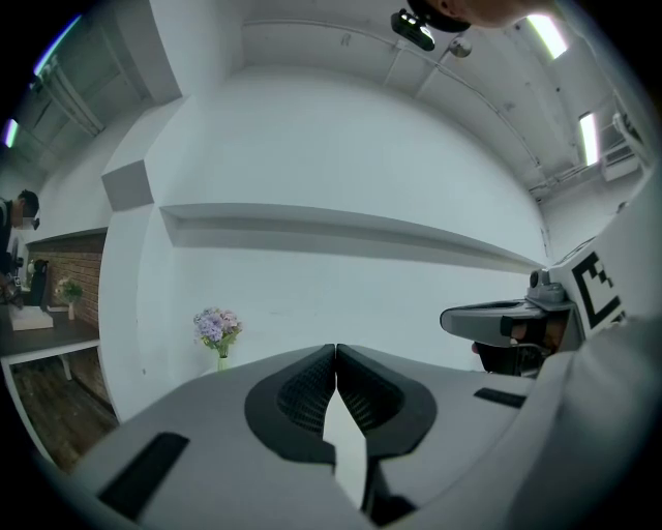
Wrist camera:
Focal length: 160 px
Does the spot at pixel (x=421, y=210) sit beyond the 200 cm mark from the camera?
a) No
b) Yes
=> a
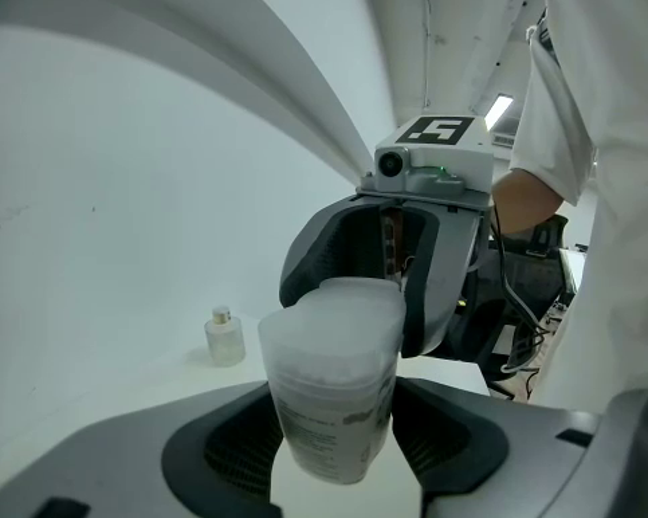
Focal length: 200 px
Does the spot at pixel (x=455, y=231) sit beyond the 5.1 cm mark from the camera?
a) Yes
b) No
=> a
